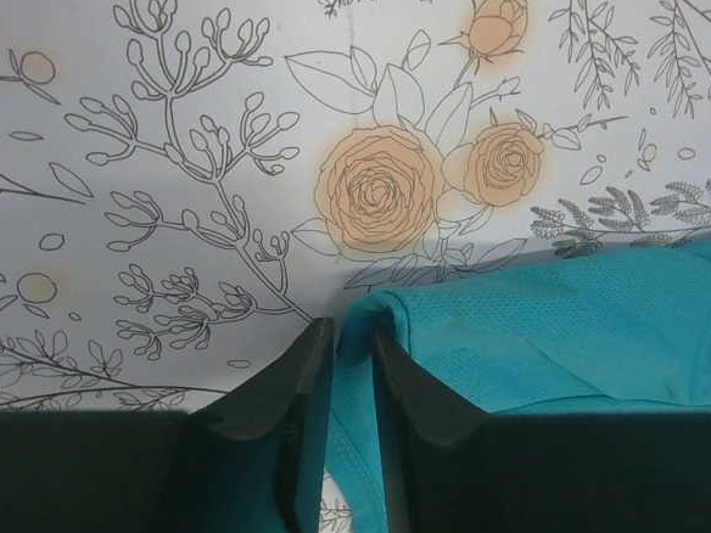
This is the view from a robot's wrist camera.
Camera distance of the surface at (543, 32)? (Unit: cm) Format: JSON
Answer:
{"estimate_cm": 13.7}
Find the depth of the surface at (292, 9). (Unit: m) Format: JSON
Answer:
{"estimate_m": 0.117}
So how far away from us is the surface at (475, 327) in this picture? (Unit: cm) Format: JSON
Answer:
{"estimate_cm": 14.7}
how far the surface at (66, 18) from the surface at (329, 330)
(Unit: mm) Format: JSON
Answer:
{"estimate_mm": 97}
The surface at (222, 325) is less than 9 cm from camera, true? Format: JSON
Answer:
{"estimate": false}
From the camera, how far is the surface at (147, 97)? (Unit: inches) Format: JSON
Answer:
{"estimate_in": 4.6}
